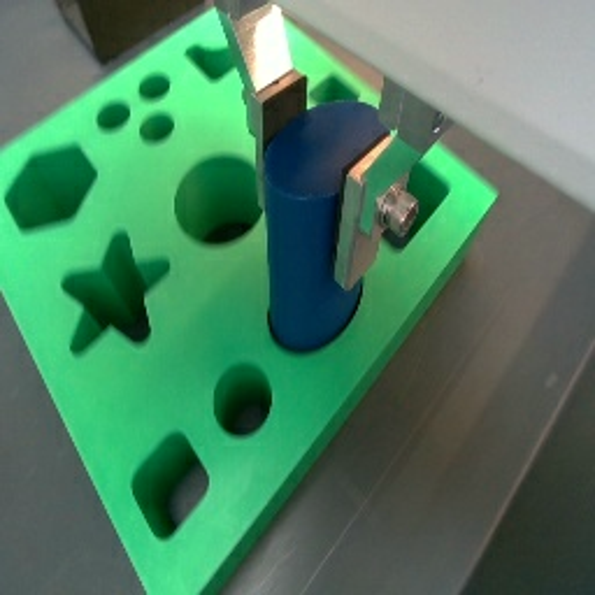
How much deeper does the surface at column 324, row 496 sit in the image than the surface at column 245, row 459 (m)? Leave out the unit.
0.040
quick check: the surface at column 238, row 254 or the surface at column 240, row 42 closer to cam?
surface at column 240, row 42
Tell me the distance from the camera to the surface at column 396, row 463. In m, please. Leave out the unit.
0.203
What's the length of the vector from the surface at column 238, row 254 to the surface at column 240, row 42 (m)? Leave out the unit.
0.090
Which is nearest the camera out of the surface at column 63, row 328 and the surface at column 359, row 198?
surface at column 359, row 198
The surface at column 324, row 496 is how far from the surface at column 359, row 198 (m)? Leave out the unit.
0.135
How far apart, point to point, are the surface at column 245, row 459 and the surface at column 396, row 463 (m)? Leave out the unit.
0.093
